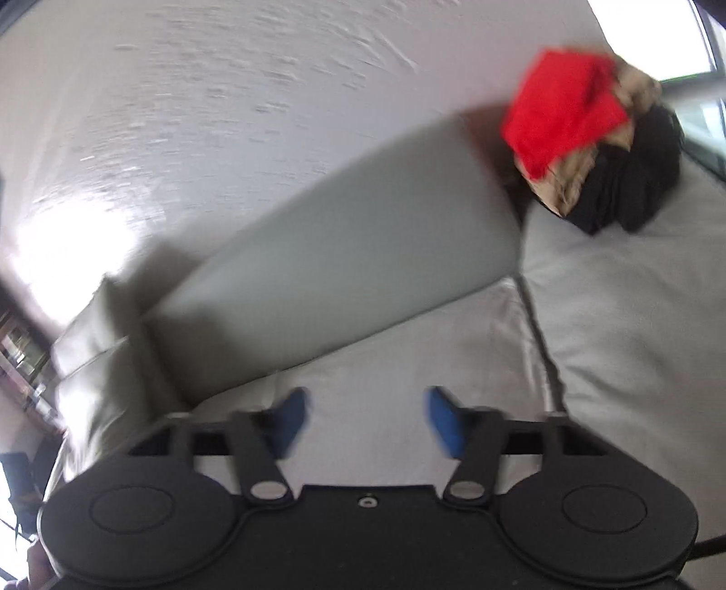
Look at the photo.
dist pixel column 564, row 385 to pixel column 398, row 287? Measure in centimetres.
The straight-line distance between pixel column 564, row 385 and pixel column 398, row 287 is 28.2 centimetres.
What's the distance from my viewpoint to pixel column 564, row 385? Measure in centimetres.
From where the picture was taken, pixel column 564, row 385 is about 28.2 centimetres away.
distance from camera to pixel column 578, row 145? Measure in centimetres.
The distance from the camera to pixel column 578, row 145 is 26.5 centimetres.
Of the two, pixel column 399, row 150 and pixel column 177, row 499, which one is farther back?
As for pixel column 399, row 150 and pixel column 177, row 499, the farther away is pixel column 399, row 150.
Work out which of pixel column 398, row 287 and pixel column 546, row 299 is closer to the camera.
Of pixel column 398, row 287 and pixel column 546, row 299, nearest the camera position is pixel column 546, row 299.
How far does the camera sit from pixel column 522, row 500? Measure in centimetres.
From the lens, pixel column 522, row 500 is about 5.1 centimetres away.
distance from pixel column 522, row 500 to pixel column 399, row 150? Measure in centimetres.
distance from pixel column 522, row 500 to pixel column 399, row 150 is roughly 46.9 centimetres
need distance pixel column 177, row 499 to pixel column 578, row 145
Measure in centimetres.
The distance of pixel column 177, row 499 from pixel column 578, row 145 is about 39.5 centimetres.
